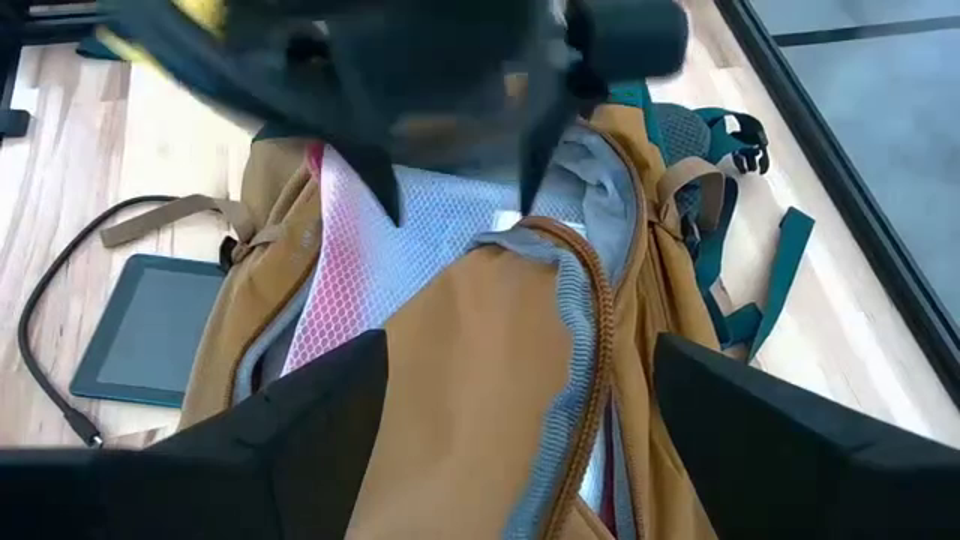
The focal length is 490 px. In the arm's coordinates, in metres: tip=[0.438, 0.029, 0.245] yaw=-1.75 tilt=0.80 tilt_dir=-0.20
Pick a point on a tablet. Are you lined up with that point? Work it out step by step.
Tablet: pixel (141, 350)
Going straight down, the gripper lands at: (486, 450)
Offset right in the picture ≈ -0.253 m
Offset up in the picture ≈ 0.066 m
Picture right, in the arm's axes = (cos(yaw), sin(yaw)) = (cos(-1.75), sin(-1.75)) = (-0.178, -0.984)
Picture up, in the arm's axes = (-sin(yaw), cos(yaw)) = (0.984, -0.178)
Move = offset right × picture right + offset up × picture up = -0.253 × (-0.178, -0.984) + 0.066 × (0.984, -0.178) = (0.110, 0.237) m
New position = tip + move = (0.438, 0.029) + (0.110, 0.237) = (0.548, 0.266) m
Length of the move = √(0.110² + 0.237²) = 0.261 m
Lined up (within 0.02 m)? 0.261 ≥ 0.02, so no
